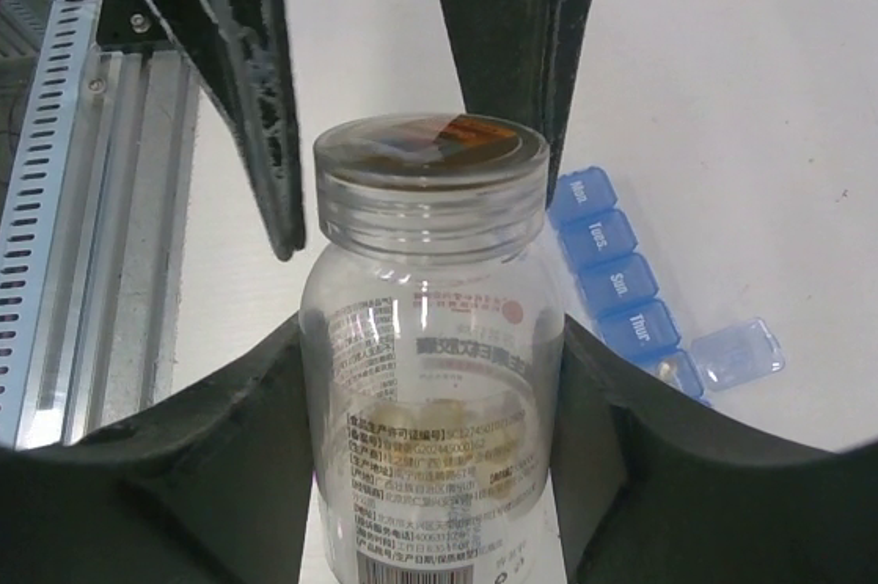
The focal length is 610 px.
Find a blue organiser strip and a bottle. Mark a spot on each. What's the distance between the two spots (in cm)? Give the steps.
Blue organiser strip: at (618, 284), depth ≈ 33.5 cm
Bottle: at (432, 316), depth ≈ 9.8 cm
Gap in the image plane ≈ 9.9 cm
Depth gap = 33.5 − 9.8 = 23.7 cm
Distance = √(gap in the image plane² + depth gap²) = √(9.9² + 23.7²) = 25.7 cm
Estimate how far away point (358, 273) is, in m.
0.10
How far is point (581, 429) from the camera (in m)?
0.11
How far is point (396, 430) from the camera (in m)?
0.10
